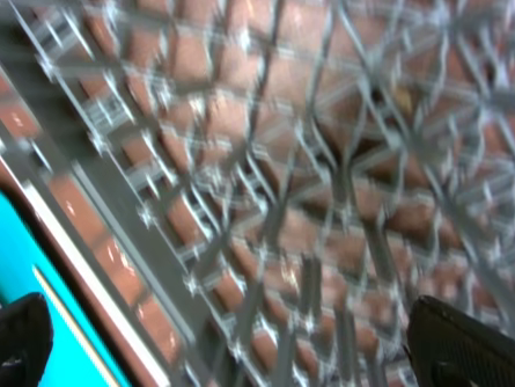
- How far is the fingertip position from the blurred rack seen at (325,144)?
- My estimate: 19.6 centimeters.
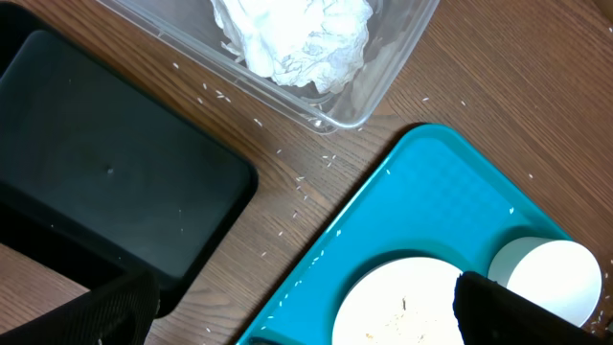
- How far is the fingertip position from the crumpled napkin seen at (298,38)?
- My estimate: 26.0 centimeters.
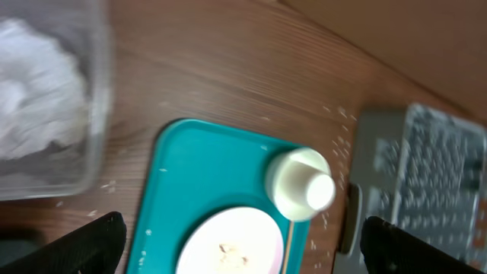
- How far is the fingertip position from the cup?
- My estimate: 28.7 centimeters.
